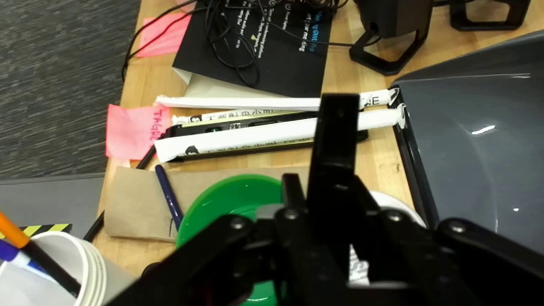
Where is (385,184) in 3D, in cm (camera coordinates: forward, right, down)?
(35.8, 11.0, 3.1)

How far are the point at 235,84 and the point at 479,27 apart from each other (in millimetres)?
281

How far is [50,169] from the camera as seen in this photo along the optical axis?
1.680 meters

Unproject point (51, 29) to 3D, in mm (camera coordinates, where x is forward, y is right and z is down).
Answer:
(2176, -1347, -754)

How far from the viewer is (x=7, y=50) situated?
7.158ft

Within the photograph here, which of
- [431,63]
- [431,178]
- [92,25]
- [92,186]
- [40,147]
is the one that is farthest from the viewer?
[92,25]

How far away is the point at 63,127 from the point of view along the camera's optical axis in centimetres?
178.5

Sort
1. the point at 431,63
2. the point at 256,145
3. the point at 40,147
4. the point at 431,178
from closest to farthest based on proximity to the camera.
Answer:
1. the point at 431,178
2. the point at 256,145
3. the point at 431,63
4. the point at 40,147

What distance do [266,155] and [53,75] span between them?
203.9cm

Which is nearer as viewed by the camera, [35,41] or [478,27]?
[478,27]

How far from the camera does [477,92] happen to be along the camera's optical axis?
0.373 metres

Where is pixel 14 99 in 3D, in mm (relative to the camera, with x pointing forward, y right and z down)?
(1963, -1427, -298)

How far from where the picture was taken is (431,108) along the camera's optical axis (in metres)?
0.376

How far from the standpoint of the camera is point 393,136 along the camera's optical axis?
379 millimetres

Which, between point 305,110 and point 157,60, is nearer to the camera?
point 305,110

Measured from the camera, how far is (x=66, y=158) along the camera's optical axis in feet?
5.537

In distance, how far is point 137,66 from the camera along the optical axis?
19.83 inches

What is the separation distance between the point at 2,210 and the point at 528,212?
1.980 metres

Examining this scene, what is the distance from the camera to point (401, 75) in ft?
1.352

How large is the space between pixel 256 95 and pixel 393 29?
158 millimetres

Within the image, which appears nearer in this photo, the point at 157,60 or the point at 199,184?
the point at 199,184

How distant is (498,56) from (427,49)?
0.268ft

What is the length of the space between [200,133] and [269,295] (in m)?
0.187
